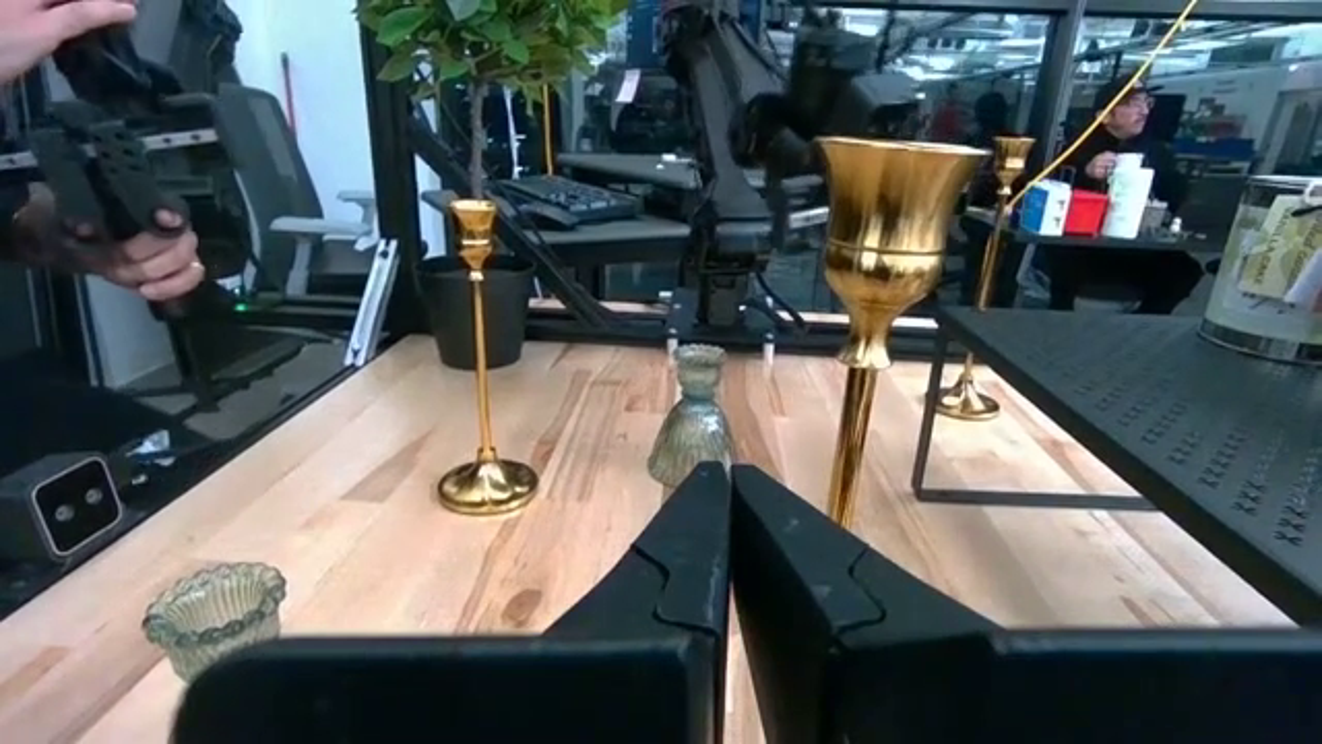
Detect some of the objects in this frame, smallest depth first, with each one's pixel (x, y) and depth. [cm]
small ribbed glass cup: [205, 616], 21.8 cm
gold candlestick holder: [490, 484], 45.1 cm
glass bud vase: [695, 430], 48.5 cm
potted green plant: [529, 48], 56.4 cm
black computer keyboard: [579, 203], 121.2 cm

